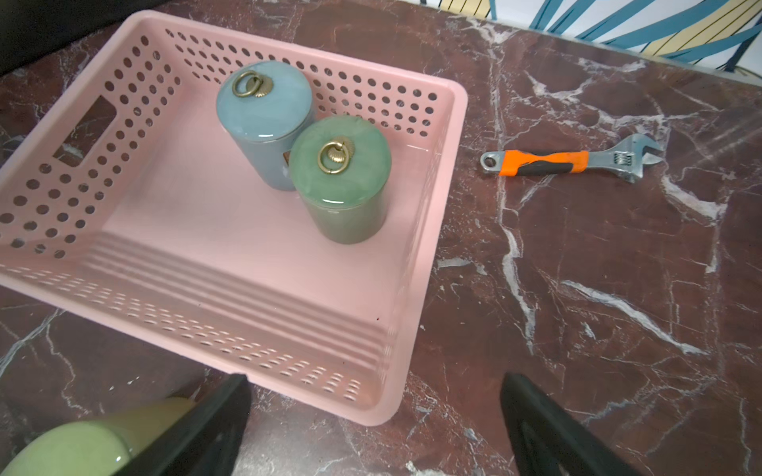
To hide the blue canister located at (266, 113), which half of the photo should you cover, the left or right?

Left

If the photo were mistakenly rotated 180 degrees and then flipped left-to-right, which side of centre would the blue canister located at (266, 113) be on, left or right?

Left

